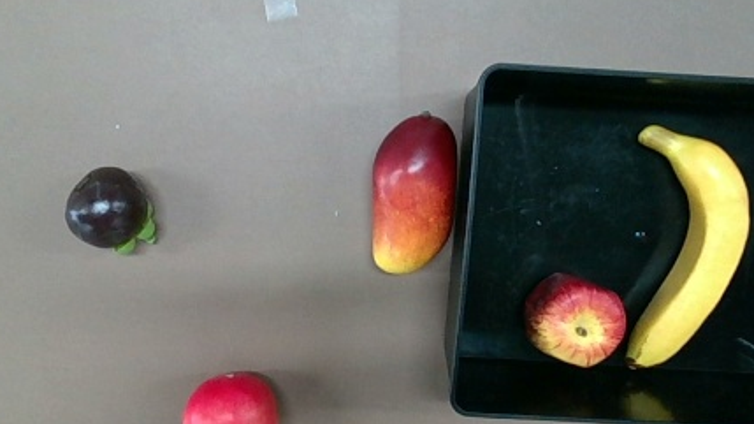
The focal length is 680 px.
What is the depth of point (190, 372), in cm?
58.3
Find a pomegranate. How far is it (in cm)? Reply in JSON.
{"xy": [232, 421], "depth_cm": 52.4}
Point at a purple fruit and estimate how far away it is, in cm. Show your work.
Location: (111, 208)
Opposite edges: (65, 211), (153, 211)
Span in the image = 153 - 65 = 88 px
Actual span ~ 6.5 cm
Distance from the camera = focal length * actual span / span in the image = 680 * 6.5 / 88 = 50.2 cm
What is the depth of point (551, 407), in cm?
48.5
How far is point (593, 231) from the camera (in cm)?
55.3
